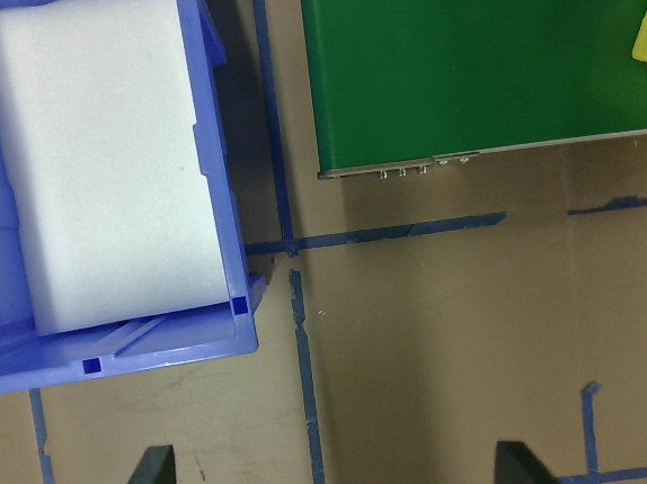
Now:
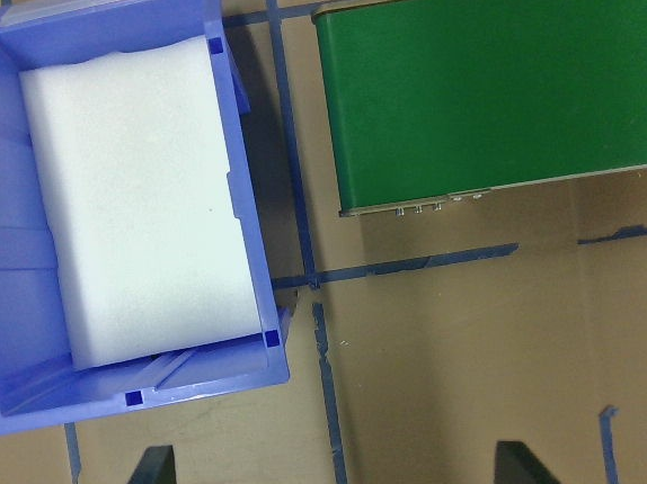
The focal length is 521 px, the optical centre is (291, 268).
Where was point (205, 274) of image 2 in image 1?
[176, 237]
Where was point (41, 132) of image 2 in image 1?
[0, 80]
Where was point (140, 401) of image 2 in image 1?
[98, 368]
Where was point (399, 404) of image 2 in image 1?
[377, 377]
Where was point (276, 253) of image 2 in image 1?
[253, 218]
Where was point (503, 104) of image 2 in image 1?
[495, 60]
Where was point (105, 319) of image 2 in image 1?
[69, 282]
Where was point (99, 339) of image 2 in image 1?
[63, 303]
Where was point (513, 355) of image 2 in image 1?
[496, 328]
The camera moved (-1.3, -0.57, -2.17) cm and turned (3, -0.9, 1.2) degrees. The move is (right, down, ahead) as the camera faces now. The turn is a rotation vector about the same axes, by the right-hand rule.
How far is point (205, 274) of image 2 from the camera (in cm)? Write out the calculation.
Match in image 1: (176, 237)
Lens distortion: small
Without the rotation = (176, 237) rotated by (-3, 0.9, -1.2) degrees = (184, 267)
Shift in x = 184 - 205 = -21 px
Pixels from centre = 184 - 291 = -107 px
Depth = (focal length * move right - pixels from centre * move ahead) / shift = (521 * (-1.3) - (-107) * (-2.17)) / (-21) = (-677.3 - 232.19) / (-21) = -909.49 / (-21) = 43.3 cm
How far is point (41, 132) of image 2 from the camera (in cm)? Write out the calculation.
Match in image 1: (0, 80)
Lens distortion: small
Without the rotation = (0, 80) rotated by (-3, 0.9, -1.2) degrees = (12, 118)
Shift in x = 12 - 41 = -29 px
Pixels from centre = 12 - 291 = -279 px
Depth = (focal length * move right - pixels from centre * move ahead) / shift = (521 * (-1.3) - (-279) * (-2.17)) / (-29) = (-677.3 - 605.43) / (-29) = -1282.73 / (-29) = 44.2 cm
